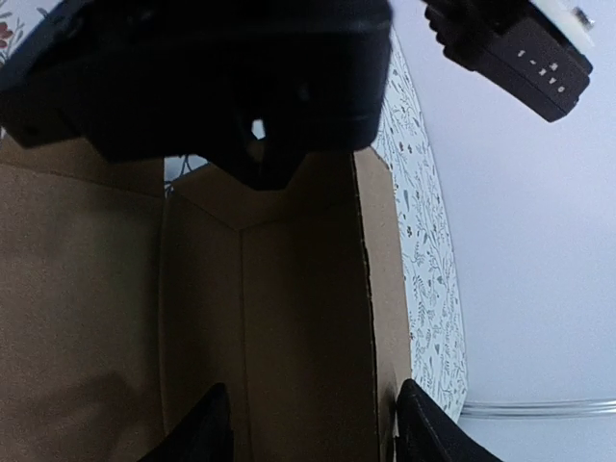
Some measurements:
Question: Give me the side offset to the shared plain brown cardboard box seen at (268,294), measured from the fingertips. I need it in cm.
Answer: Left: 2.3 cm.

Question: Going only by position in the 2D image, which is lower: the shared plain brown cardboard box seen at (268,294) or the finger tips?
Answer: The finger tips.

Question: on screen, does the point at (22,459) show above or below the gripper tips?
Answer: Below.

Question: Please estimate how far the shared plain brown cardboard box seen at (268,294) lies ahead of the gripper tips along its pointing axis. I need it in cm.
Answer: 7.9 cm.

